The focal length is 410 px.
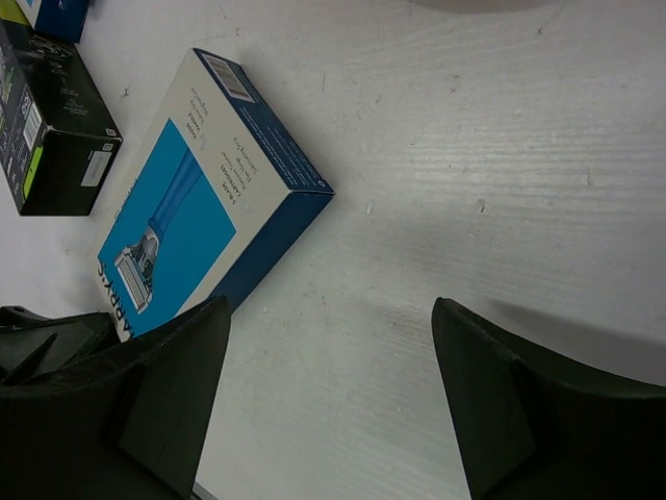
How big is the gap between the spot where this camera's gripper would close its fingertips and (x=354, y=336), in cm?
6.6

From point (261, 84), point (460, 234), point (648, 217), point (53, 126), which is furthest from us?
point (53, 126)

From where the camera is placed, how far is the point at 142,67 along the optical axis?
0.31 metres

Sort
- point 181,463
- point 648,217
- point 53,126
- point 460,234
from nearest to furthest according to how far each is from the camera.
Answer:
point 181,463, point 648,217, point 460,234, point 53,126

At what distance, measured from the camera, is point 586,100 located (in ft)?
0.47

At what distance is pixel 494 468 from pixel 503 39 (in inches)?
5.92

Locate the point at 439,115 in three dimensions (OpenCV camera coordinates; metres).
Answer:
(0.047, -0.057, 0.175)

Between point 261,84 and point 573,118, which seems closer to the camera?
point 573,118

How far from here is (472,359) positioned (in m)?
0.10

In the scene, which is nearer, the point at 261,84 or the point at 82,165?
the point at 261,84

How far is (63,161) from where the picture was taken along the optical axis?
319mm

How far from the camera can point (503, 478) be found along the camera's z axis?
8.6 centimetres

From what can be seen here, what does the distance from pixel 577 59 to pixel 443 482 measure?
7.11 inches

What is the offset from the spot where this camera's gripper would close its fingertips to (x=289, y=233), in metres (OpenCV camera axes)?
(-0.019, -0.027, 0.068)

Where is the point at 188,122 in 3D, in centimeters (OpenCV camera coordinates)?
(-8.0, -7.1, 22.9)

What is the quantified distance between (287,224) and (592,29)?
0.15 m

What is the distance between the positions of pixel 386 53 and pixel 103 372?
17.3 centimetres

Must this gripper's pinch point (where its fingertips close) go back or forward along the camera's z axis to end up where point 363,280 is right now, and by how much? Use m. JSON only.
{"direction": "forward", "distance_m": 0.054}

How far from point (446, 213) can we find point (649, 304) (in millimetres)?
78

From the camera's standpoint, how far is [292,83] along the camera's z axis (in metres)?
0.22

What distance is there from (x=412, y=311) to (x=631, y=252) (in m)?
0.09

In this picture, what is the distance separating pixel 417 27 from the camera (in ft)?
0.59

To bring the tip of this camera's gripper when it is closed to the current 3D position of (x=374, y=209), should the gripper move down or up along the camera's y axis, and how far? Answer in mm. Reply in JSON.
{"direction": "up", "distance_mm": 37}

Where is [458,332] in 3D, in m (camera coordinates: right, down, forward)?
(0.036, 0.024, 0.116)

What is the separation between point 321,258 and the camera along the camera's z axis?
21.9cm

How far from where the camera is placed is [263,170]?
0.20 m

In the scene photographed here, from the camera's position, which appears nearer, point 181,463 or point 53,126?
point 181,463
